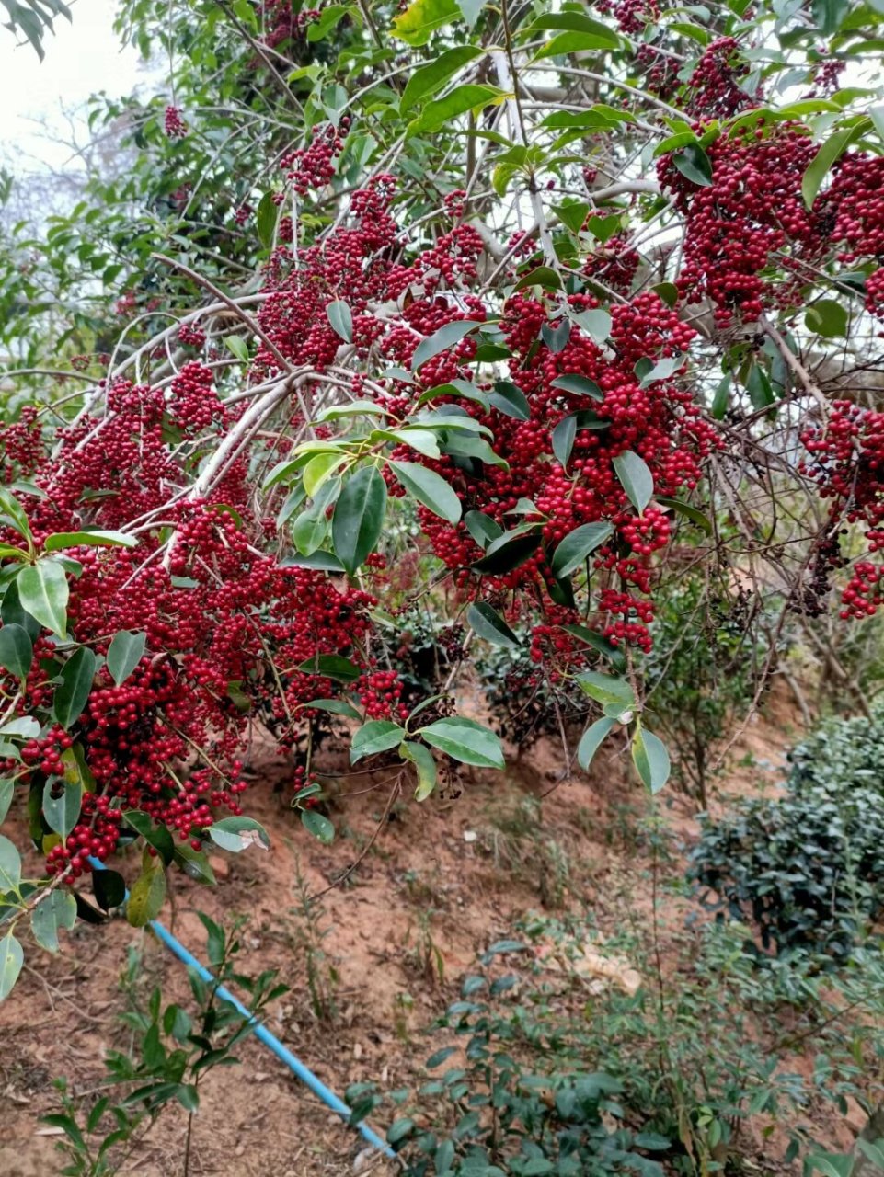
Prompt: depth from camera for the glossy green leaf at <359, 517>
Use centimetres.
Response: 65 cm

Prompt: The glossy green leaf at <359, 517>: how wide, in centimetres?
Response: 4 cm

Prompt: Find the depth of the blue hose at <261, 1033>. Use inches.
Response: 64 in

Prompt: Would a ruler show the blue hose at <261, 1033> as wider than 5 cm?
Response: No

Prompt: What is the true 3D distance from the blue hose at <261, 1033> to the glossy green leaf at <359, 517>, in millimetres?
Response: 1321 mm

